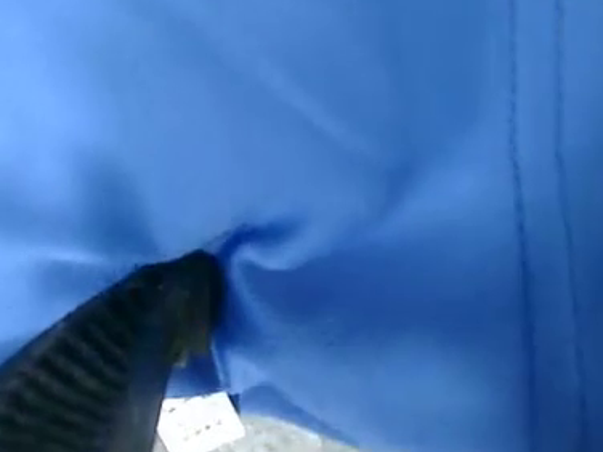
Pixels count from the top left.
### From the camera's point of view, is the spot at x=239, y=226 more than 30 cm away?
No

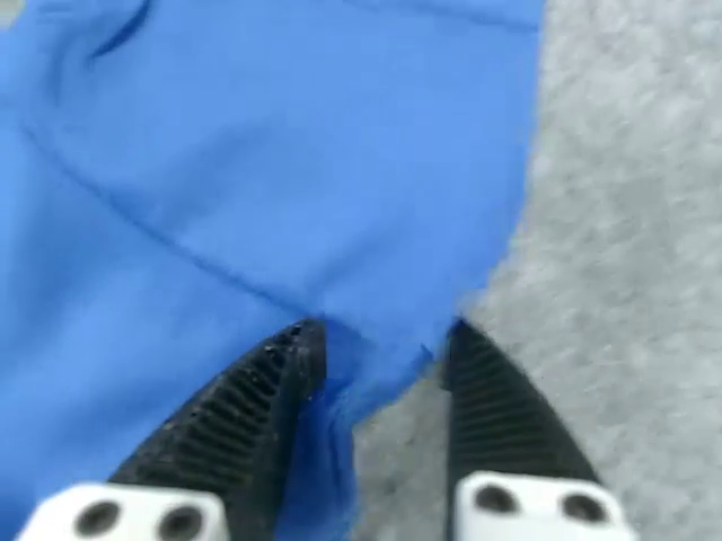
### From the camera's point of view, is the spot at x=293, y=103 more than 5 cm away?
Yes

